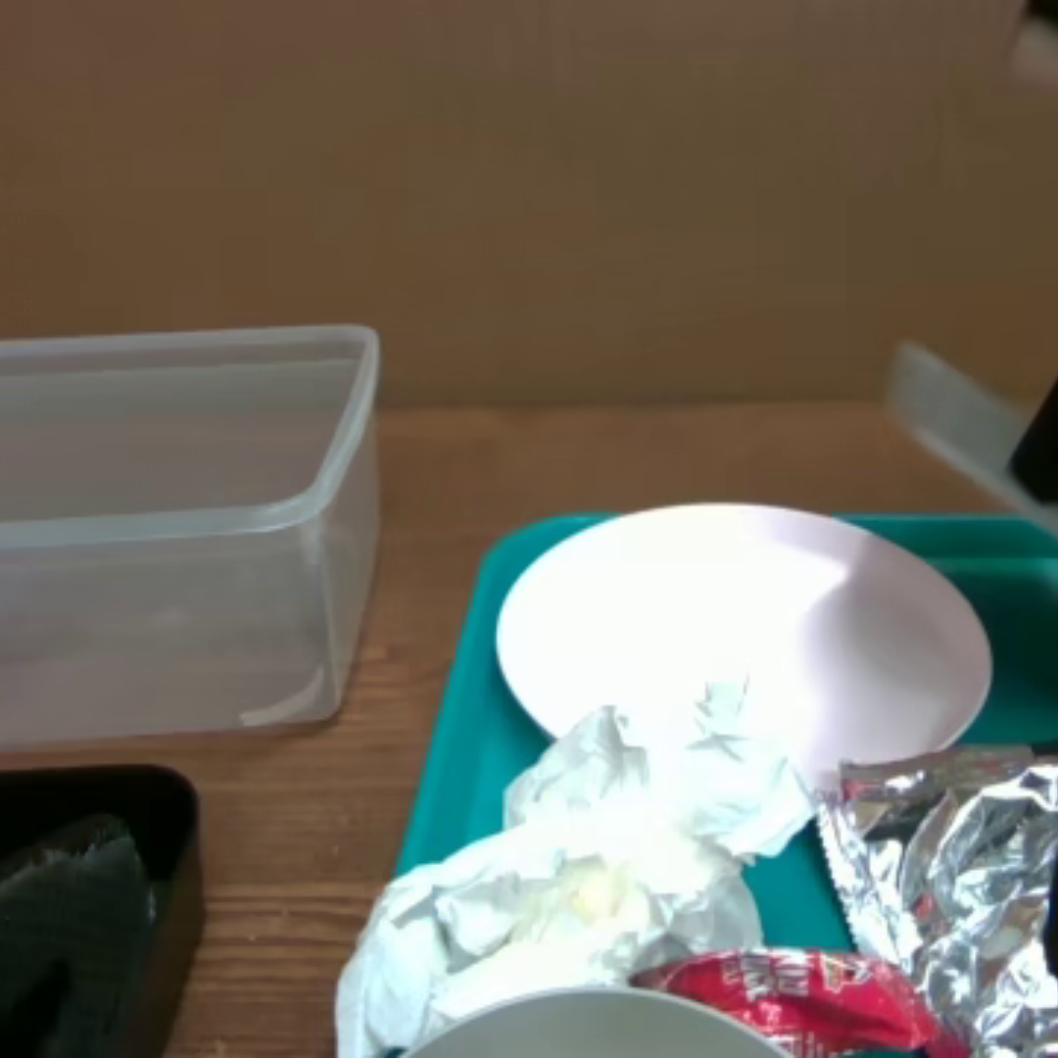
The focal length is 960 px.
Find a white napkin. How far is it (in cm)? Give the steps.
Position in the image: (601, 891)
Opposite edges: (372, 916), (803, 790)
Size in the image = √((803 - 372)² + (916 - 790)²) = 449 px
Real size ≈ 11.7 cm
Distance = focal length · real size / size in the image = 960 · 11.7 / 449 = 25.0 cm
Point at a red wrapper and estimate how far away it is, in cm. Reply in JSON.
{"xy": [827, 1000], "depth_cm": 23.7}
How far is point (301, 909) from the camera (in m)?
0.292
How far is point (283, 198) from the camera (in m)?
0.575
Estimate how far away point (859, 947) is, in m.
0.265
